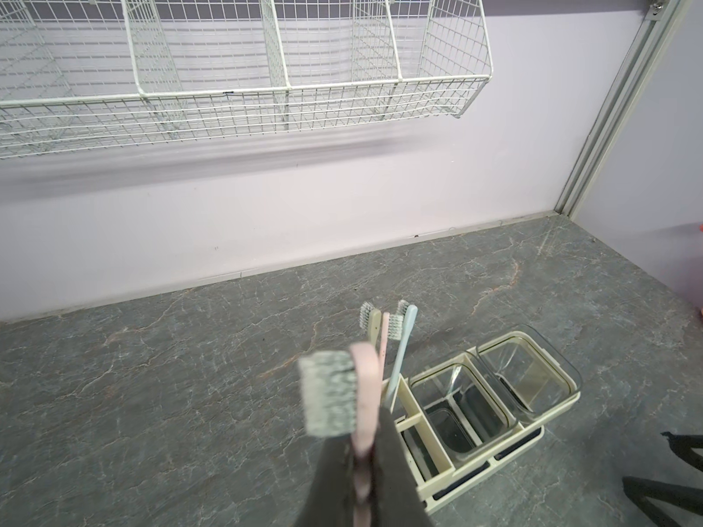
- nearer the camera? the surface at 585,102 or the pink toothbrush at 364,377
- It's the pink toothbrush at 364,377.
- What's the distance from my viewpoint to the surface at 385,449?
- It's roughly 69 millimeters from the lens.
- What's the camera depth reading for the surface at 262,156?
- 461 millimeters from the camera.
- How far is the pink toothbrush at 364,377 located from the surface at 385,449?
- roughly 16 millimeters
- Farther one, the surface at 223,398 or the surface at 690,110?
- That would be the surface at 690,110.
